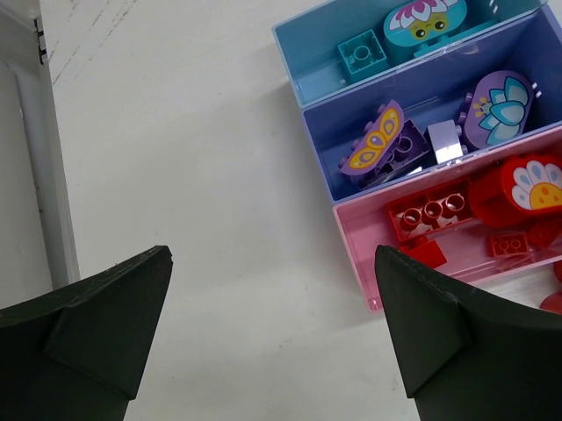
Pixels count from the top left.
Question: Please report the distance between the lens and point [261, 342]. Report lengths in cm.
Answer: 30.3cm, roughly.

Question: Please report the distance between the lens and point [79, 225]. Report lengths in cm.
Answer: 37.3cm, roughly.

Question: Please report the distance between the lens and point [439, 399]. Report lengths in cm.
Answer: 8.9cm, roughly.

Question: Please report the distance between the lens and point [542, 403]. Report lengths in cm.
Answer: 5.8cm, roughly.

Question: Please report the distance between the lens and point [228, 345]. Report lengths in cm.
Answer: 31.0cm, roughly.

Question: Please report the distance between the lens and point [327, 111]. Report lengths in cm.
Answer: 25.5cm, roughly.

